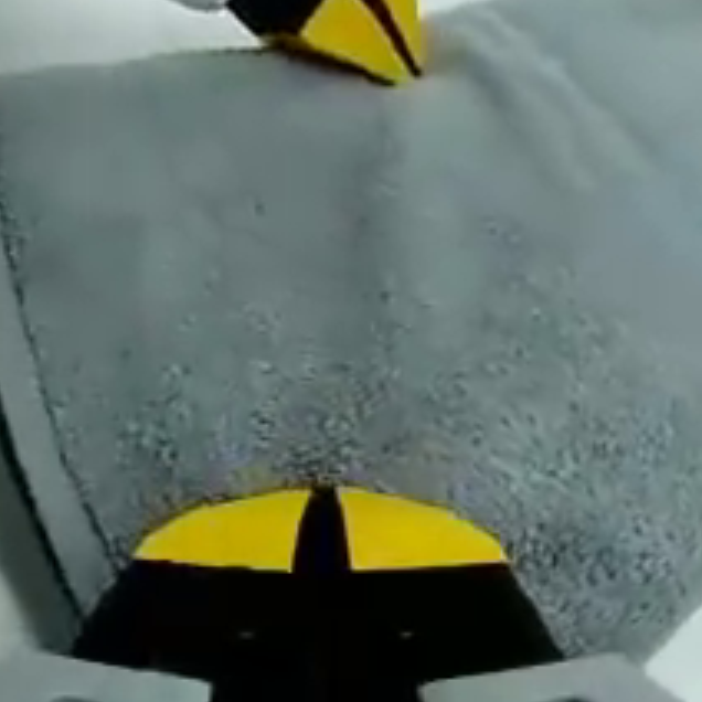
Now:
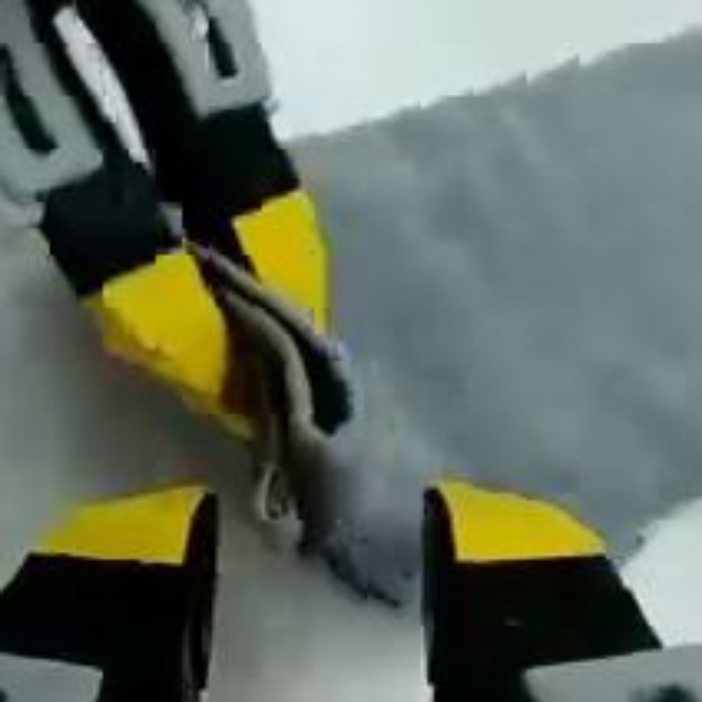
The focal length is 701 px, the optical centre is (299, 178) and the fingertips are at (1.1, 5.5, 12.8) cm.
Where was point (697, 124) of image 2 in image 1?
[684, 53]
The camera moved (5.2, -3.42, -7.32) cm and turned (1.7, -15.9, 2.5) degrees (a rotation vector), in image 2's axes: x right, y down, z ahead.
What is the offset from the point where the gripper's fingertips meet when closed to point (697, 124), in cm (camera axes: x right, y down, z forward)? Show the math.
Match in image 1: (684, 53)
Lens distortion: noticeable, but triangulation still works here
Without the rotation = (684, 53) rotated by (-1.7, 15.9, -2.5) degrees = (981, 23)
Parallax in x = 981 − 697 = 284 px
Pixels from centre = 981 − 299 = 682 px
Depth = (focal length × move right − pixels from centre × move ahead) ÷ parallax = (701 × 5.2 − 682 × (-7.32)) ÷ 284 = (3645.2 − (-4992.24)) ÷ 284 = 8637.44 ÷ 284 = 30.4 cm
Right of the camera ≈ 19.5 cm
Down from the camera ≈ -2.6 cm
From the fingertips = (right, down, depth) − fingertips = (19.5, -2.6, 30.4) − (1.1, 5.5, 12.8) = (18.4, -8.1, 17.6) cm
Is that point where the fingertips would close? no
